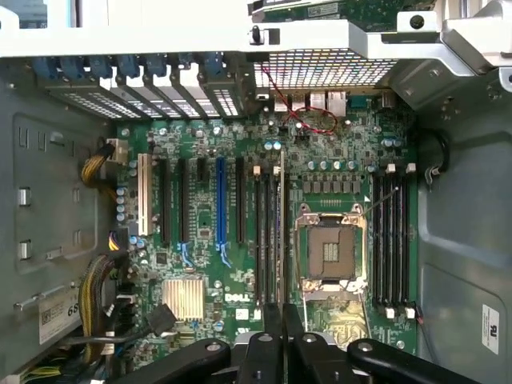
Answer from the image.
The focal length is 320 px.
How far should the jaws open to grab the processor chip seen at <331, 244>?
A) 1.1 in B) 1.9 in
B)
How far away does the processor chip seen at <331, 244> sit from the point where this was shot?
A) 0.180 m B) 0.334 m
B)
